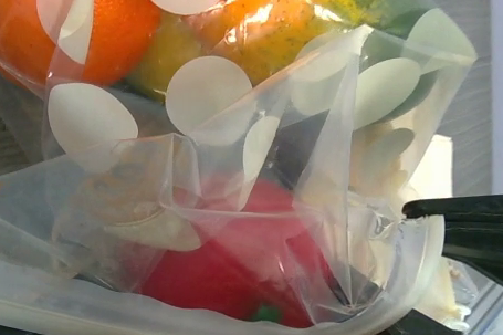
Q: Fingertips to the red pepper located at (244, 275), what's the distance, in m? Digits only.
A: 0.049
